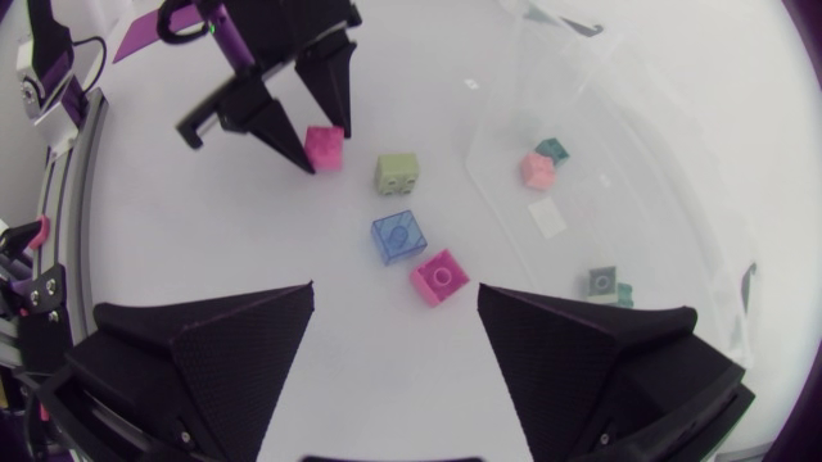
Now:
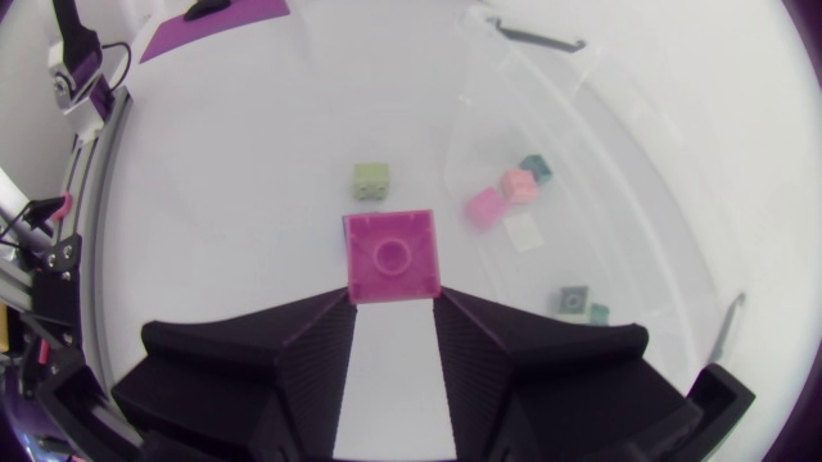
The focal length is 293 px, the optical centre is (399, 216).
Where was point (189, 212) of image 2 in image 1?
[189, 220]
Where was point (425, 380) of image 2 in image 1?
[475, 378]
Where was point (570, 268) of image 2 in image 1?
[593, 250]
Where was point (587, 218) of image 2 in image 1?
[601, 200]
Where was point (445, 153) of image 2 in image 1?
[462, 139]
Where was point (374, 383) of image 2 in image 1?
[424, 389]
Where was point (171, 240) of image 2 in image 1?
[172, 254]
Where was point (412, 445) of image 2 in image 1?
[468, 446]
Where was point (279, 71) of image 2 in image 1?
hidden
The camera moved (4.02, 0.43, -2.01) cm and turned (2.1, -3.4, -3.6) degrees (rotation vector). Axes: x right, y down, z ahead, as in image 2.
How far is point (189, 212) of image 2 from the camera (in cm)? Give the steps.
Match in image 1: (189, 220)
Lens distortion: too large to triangulate
Depth by eye ≈ 24.1 cm
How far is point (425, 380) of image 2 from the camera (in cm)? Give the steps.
Match in image 1: (475, 378)
Lens distortion: too large to triangulate
Depth by eye ≈ 20.6 cm
